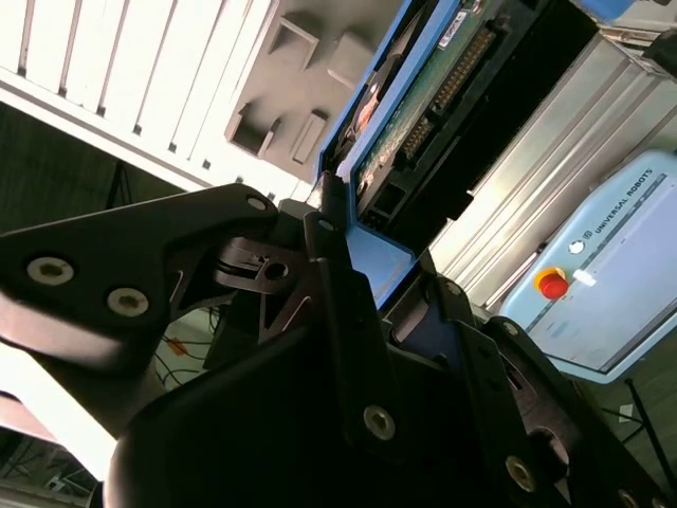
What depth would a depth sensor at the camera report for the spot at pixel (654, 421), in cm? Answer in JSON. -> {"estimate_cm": 191.3}
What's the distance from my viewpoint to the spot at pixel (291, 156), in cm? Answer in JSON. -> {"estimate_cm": 43.9}
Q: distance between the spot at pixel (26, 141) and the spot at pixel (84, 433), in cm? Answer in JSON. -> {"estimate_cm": 157.8}
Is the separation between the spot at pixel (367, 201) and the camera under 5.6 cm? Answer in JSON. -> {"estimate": false}
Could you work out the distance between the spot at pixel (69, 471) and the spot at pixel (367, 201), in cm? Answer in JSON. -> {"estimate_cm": 240.6}
